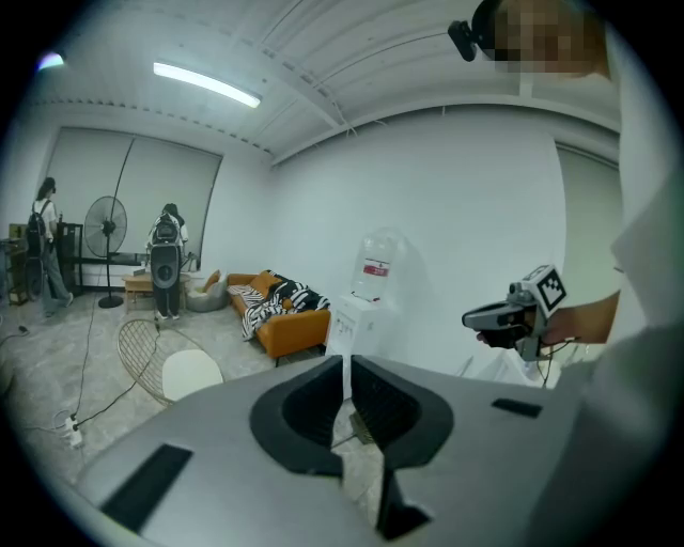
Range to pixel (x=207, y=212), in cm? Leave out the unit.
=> 224.3
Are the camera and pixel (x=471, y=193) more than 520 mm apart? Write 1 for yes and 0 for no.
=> 1
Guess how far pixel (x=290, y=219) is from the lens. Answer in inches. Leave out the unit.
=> 93.8
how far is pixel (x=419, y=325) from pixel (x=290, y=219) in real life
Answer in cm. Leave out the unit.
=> 226.2
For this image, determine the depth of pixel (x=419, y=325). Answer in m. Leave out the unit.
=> 1.171
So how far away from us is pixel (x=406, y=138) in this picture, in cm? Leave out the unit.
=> 122.2
